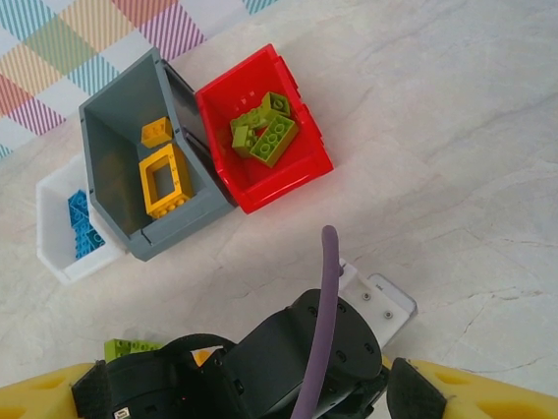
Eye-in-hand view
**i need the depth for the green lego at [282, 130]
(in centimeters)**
49.8 cm

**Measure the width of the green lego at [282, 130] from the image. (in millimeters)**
36 mm

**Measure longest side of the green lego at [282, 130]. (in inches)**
2.6 in

